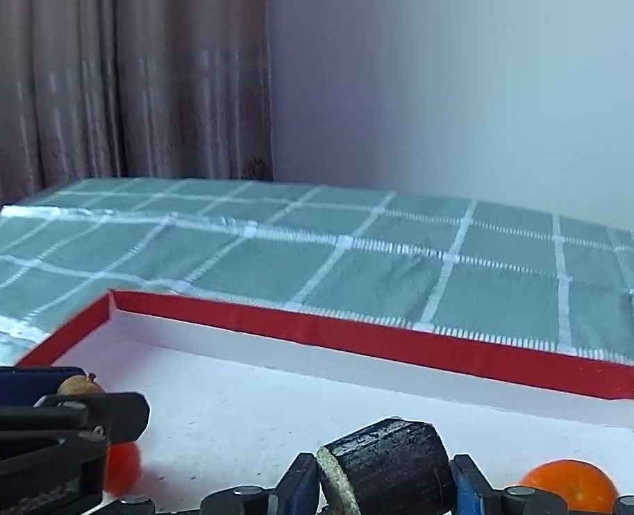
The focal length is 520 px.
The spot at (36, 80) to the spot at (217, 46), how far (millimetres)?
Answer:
492 mm
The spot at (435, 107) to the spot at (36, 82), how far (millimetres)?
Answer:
819 mm
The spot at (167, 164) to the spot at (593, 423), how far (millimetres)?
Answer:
1036 mm
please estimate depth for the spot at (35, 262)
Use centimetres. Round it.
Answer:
45 cm
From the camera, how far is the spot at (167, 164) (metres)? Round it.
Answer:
1.10 m
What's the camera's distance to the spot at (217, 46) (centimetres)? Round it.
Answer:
120 cm
